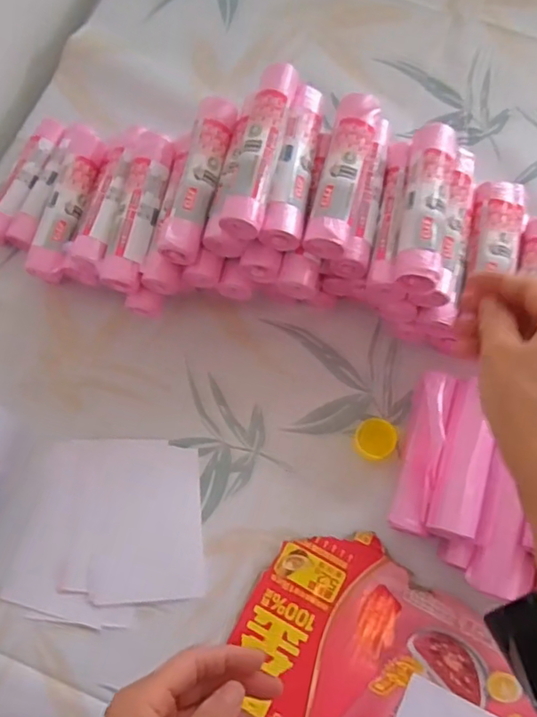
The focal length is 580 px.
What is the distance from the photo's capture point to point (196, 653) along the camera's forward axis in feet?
1.074

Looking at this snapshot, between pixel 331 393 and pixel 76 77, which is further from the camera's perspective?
pixel 76 77

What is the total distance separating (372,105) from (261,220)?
0.118 metres

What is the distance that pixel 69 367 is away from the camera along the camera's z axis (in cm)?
47.5

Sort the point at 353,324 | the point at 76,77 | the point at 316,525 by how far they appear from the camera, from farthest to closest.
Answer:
the point at 76,77 → the point at 353,324 → the point at 316,525

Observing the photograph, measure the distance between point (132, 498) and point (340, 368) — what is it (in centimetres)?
19.5

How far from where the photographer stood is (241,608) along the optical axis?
42.2 cm

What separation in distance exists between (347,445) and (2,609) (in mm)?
284

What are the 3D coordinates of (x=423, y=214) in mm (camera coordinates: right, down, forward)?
(102, -94, 390)

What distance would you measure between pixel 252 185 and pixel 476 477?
9.93 inches

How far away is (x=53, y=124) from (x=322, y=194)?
10.73 inches

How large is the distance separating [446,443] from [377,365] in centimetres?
9.0

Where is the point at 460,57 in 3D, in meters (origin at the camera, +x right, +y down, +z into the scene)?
(0.183, -0.288, 0.571)

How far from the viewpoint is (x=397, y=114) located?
0.556 m

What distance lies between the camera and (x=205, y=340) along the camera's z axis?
485 millimetres

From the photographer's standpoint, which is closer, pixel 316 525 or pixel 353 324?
pixel 316 525

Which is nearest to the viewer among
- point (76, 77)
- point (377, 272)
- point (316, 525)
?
point (377, 272)

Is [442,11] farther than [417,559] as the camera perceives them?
Yes

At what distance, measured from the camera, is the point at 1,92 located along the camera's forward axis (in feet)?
1.890

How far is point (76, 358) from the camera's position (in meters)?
0.478

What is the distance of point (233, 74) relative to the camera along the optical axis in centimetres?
56.6

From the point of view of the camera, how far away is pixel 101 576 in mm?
428

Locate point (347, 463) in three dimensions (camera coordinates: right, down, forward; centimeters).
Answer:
(6.2, 8.3, 45.8)
